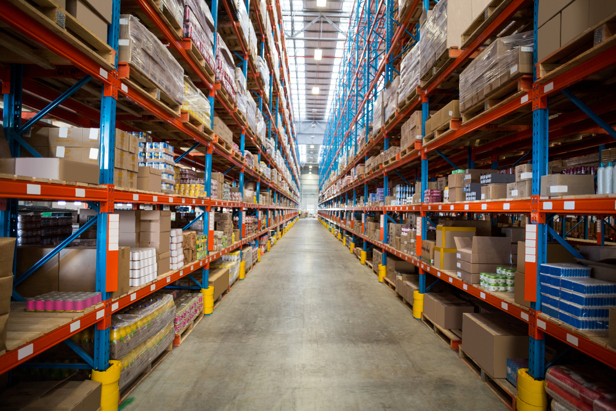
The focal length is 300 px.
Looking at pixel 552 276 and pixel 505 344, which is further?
pixel 505 344

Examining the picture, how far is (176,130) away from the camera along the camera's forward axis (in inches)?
180

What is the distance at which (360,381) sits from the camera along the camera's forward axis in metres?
3.15

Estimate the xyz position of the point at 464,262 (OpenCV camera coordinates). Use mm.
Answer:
(1957, 715, 3727)

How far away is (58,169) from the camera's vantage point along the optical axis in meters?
2.11

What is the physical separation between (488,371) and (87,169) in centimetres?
415

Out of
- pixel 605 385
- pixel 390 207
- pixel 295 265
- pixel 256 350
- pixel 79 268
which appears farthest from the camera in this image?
pixel 295 265

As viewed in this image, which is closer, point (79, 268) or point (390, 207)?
point (79, 268)

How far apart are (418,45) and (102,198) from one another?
5220mm

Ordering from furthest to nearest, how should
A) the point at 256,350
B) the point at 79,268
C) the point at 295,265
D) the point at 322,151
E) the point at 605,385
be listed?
the point at 322,151 > the point at 295,265 > the point at 256,350 > the point at 79,268 > the point at 605,385

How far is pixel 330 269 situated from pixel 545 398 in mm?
6418

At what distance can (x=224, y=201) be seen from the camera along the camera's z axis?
19.5 ft

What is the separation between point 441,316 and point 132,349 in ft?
12.5

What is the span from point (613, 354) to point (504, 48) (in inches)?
111

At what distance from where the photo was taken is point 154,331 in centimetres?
328

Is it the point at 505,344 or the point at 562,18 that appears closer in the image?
the point at 562,18

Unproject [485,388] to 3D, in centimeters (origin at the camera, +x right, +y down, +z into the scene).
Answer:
(182, 188, 306)

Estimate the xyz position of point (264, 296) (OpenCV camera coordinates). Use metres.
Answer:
(-0.88, 1.85, 6.07)

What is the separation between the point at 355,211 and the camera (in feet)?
48.2

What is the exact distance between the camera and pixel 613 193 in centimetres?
202

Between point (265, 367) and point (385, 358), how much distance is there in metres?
1.45

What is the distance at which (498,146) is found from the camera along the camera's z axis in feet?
16.0

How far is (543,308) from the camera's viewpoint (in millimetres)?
2518
